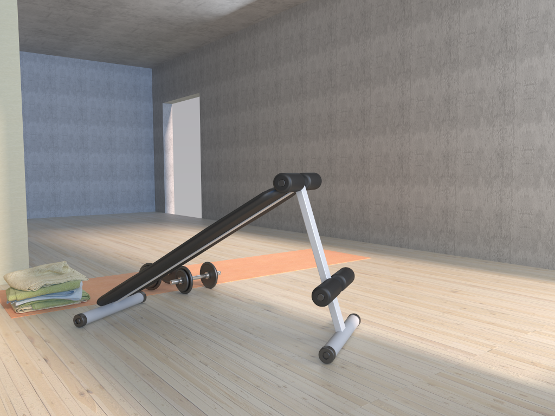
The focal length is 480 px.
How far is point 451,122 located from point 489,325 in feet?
7.84

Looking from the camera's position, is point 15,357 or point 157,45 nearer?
point 15,357

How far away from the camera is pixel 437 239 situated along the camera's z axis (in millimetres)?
4429

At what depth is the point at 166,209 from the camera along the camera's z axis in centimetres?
913

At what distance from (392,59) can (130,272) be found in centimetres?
316

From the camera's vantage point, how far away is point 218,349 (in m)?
2.04

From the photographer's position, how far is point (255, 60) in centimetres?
655

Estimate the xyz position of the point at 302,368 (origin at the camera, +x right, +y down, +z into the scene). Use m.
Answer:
(0.10, 0.61, 1.84)

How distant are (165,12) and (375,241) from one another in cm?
386

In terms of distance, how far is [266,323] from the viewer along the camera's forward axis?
2390 millimetres

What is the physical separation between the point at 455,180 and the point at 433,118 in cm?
61

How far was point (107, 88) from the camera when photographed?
346 inches

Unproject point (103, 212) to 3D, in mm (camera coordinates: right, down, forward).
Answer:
(-3202, 75, 8861)

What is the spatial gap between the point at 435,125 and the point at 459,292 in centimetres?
193

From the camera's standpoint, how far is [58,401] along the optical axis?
158 cm

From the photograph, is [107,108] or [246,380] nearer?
[246,380]

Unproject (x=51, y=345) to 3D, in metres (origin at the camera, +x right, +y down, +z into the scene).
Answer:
(-0.99, 0.60, 2.10)

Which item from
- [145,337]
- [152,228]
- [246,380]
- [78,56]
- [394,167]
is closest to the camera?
[246,380]

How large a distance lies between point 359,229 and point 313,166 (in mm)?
1022

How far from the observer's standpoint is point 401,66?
4.65m

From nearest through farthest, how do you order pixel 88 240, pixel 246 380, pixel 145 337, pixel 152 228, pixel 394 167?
1. pixel 246 380
2. pixel 145 337
3. pixel 394 167
4. pixel 88 240
5. pixel 152 228

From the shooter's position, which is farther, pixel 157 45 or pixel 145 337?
pixel 157 45

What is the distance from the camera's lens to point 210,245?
2.40m
